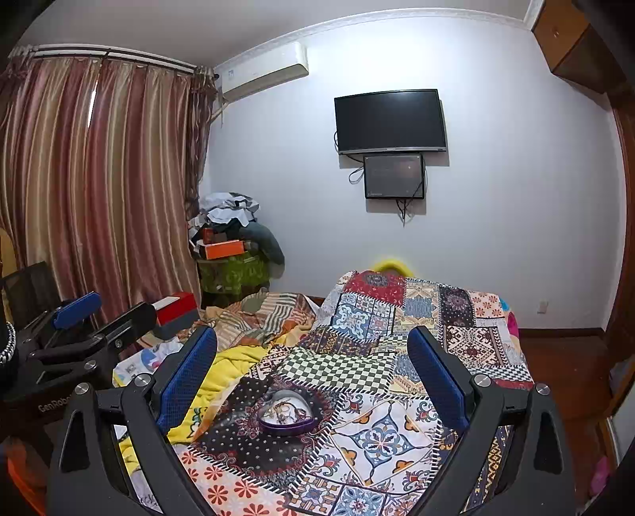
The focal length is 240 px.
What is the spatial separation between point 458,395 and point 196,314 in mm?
1413

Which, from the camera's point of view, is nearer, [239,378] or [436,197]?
[239,378]

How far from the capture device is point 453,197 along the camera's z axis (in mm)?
1344

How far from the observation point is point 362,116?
140.8 cm

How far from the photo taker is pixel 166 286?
5.552 ft

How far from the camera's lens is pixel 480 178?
122.6cm

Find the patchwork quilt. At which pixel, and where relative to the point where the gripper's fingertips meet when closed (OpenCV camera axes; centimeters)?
(377, 437), offset (12.0, 27.3, 21.4)

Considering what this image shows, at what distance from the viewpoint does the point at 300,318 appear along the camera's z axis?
1209 mm

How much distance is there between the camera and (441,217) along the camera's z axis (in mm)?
1417

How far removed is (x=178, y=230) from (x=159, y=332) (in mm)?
961

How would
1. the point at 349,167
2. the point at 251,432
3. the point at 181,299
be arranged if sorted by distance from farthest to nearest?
the point at 349,167, the point at 181,299, the point at 251,432

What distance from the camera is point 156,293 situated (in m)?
1.640

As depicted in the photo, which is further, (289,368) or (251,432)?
(289,368)

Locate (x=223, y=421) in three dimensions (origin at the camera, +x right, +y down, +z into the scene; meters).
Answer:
(-0.175, 0.324, 0.402)

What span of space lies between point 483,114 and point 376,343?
5.204ft

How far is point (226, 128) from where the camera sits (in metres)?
1.996

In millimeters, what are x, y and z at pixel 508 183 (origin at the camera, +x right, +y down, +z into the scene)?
(1292, -513, 1132)

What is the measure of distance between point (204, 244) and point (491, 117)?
7.385ft
